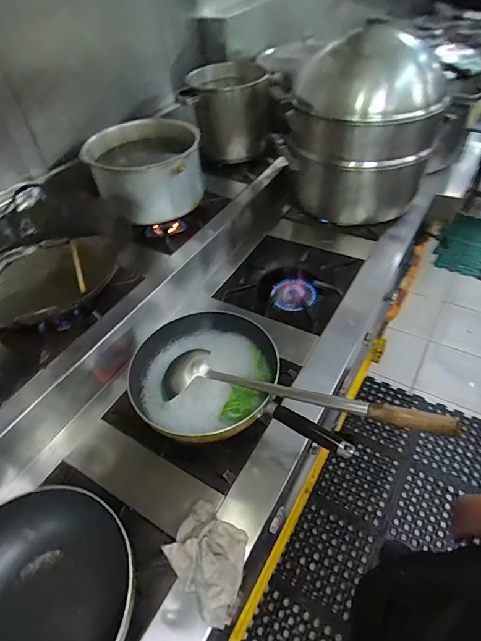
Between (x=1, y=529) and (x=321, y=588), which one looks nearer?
(x=1, y=529)

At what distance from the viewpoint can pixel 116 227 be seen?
3.362 ft

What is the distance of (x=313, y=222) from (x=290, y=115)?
31.1 cm

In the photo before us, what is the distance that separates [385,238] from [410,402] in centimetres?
92.4

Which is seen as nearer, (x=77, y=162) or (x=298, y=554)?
(x=77, y=162)

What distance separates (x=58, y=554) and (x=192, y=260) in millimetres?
725

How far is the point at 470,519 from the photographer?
25.13 inches

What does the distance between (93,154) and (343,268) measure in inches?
28.91

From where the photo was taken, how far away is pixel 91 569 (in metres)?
0.60

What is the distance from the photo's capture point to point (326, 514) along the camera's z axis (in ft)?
4.51

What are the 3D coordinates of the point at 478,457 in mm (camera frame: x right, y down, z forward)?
(924, 531, 1494)

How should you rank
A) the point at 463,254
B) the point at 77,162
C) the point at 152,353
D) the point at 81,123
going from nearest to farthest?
the point at 152,353
the point at 77,162
the point at 81,123
the point at 463,254

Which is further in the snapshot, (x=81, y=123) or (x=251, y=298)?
(x=81, y=123)

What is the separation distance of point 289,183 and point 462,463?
123.9cm

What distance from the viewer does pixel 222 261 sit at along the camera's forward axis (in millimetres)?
1173

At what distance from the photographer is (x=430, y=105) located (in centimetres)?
96.0

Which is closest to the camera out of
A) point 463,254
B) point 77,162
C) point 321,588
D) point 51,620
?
point 51,620

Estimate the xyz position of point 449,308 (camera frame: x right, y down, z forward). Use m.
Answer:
(1.112, -0.064, 2.054)

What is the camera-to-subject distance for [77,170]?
0.93 metres

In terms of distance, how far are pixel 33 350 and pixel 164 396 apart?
34.9cm

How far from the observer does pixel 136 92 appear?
4.291 ft

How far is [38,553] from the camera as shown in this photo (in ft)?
1.95

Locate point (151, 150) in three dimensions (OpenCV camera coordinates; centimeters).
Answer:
(-23.8, -45.2, 102.6)
